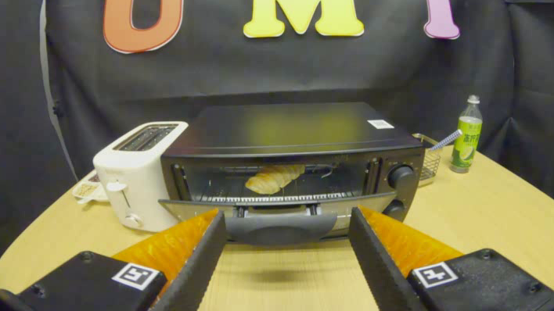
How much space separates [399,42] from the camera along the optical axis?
2.075 feet

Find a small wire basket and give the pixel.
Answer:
(429, 158)

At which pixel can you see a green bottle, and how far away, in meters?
(468, 142), 0.463 meters

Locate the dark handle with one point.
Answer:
(279, 226)

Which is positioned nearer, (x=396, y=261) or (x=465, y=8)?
(x=396, y=261)

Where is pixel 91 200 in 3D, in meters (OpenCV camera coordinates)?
(-0.423, 0.136, 0.468)

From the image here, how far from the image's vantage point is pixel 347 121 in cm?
36.8

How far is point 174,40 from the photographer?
59.9 cm

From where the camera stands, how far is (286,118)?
0.40 meters

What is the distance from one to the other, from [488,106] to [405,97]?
0.42 m

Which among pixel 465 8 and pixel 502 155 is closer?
pixel 465 8

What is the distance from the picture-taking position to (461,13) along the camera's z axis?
587 millimetres

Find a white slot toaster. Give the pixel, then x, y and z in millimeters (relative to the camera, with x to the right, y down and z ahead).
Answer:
(137, 173), at (-201, 37, 332)

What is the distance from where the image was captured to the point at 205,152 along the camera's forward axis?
0.29 m

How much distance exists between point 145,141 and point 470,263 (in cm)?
47.0

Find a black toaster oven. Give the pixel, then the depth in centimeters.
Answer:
(290, 142), 30.6 centimeters

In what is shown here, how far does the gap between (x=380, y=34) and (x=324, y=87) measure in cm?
25.8

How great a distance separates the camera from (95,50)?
1.906 feet

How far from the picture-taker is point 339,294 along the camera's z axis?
279 millimetres

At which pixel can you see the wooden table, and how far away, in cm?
(282, 299), 28.1 cm

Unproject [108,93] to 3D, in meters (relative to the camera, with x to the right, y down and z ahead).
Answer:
(-0.523, -0.197, 0.642)

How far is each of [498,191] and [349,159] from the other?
429mm

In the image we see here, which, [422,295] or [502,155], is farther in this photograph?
[502,155]
